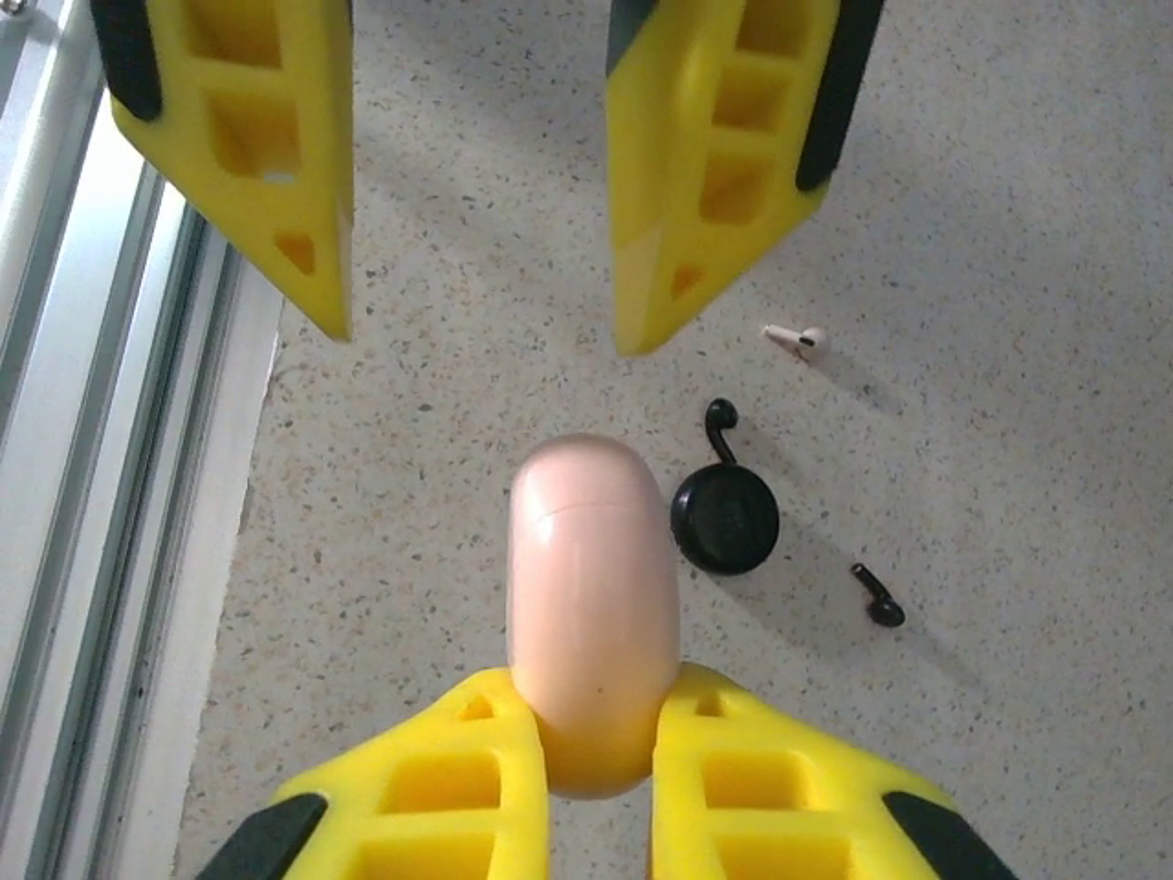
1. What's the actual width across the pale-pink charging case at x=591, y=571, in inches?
Roughly 0.8 in
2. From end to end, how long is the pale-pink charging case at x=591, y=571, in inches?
Roughly 1.7 in
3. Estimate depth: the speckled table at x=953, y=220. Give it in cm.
Roughly 40.6 cm
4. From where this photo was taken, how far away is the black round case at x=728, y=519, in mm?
Roughly 308 mm
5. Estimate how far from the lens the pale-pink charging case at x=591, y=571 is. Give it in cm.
Roughly 8.0 cm
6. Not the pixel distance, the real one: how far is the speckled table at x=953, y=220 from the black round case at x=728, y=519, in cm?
Roughly 23.9 cm
